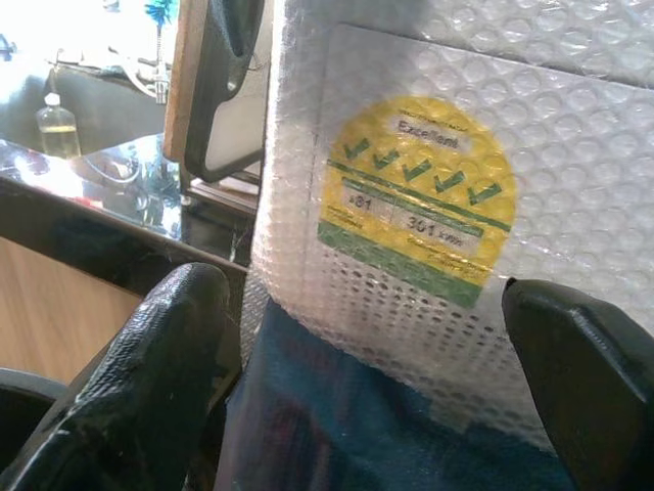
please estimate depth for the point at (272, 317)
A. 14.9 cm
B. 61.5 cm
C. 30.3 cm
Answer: C.
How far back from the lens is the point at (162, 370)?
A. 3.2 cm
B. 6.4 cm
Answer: B.
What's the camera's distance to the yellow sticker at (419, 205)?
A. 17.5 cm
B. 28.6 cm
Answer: A.
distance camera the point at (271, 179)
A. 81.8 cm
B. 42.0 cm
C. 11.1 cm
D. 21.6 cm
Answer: D.
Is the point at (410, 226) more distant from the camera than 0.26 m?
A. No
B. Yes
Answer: A.
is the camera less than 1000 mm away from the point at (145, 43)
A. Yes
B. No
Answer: A.
